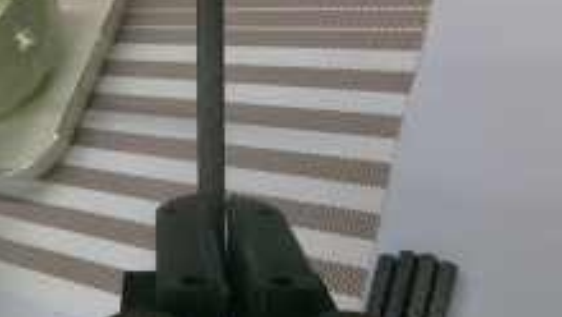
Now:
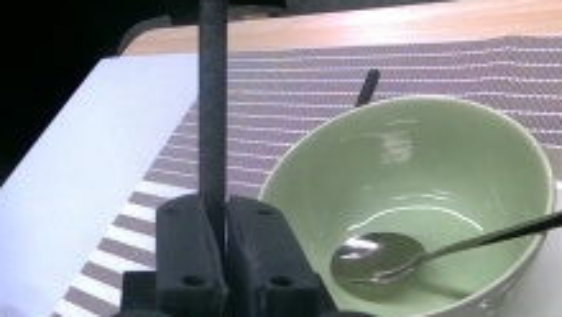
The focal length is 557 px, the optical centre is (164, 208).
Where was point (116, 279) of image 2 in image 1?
out of view
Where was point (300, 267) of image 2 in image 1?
on the gripper
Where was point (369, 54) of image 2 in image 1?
out of view
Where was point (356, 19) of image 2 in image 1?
out of view
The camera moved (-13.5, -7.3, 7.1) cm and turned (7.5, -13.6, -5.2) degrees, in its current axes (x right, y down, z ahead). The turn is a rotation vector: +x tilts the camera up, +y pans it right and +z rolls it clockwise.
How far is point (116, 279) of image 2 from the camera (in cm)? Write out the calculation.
In image 1: out of view, so can't triangulate
Estimated depth ≈ 39.1 cm
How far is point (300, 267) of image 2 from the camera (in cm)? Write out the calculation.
In image 1: it moves with the camera, so can't triangulate
Estimated depth ≈ 8.2 cm
